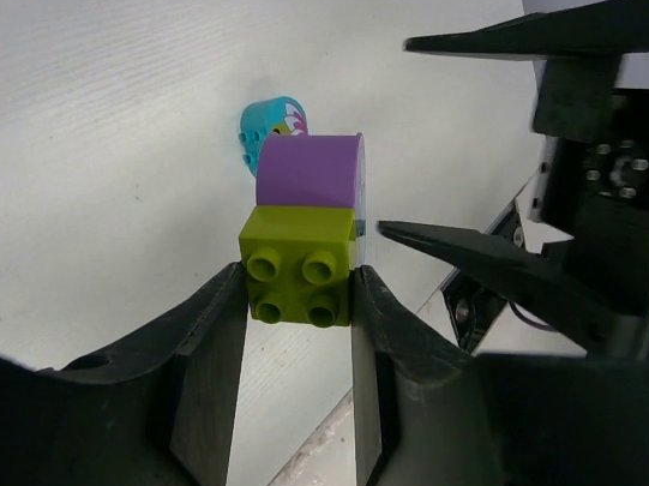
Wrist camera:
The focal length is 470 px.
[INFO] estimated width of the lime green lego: 3.0 cm
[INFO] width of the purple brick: 3.2 cm
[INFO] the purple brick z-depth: 14.3 cm
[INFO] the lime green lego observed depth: 13.2 cm
